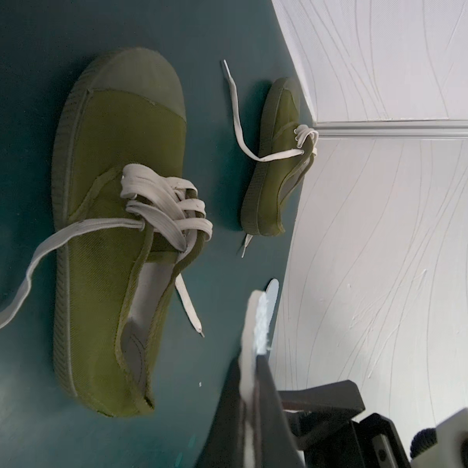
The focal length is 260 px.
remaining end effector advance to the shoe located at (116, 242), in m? 0.086 metres
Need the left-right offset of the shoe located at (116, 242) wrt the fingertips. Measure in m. 0.084 metres to the left
